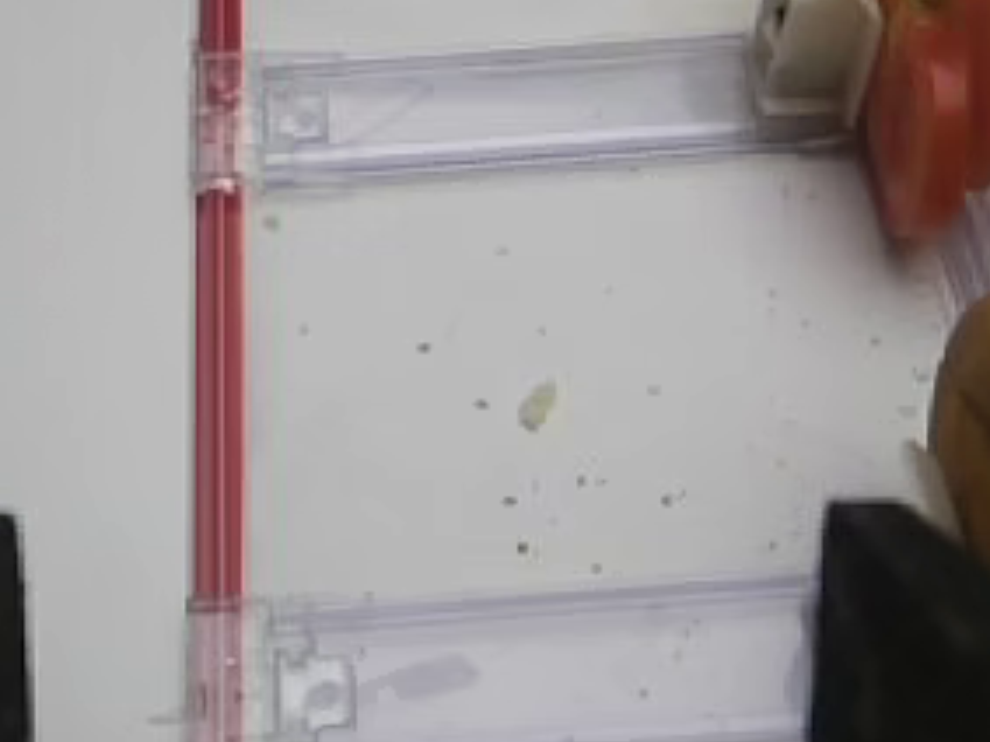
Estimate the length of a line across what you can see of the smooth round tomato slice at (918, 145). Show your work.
True size ≈ 4.8 cm
Endpoints: (918, 8), (918, 239)
Size in pixels = 239 - 8 = 231 px
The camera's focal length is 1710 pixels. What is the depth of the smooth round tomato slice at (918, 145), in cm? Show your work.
Depth = focal length * true size / size in pixels = 1710 * 4.8 / 231 = 35.5 cm
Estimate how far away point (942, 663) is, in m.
0.095
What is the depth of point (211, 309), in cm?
38.2
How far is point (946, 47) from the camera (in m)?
0.349
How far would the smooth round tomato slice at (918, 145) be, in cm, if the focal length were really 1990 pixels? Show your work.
Depth = focal length * true size / size in pixels = 1990 * 4.8 / 231 = 41.4 cm
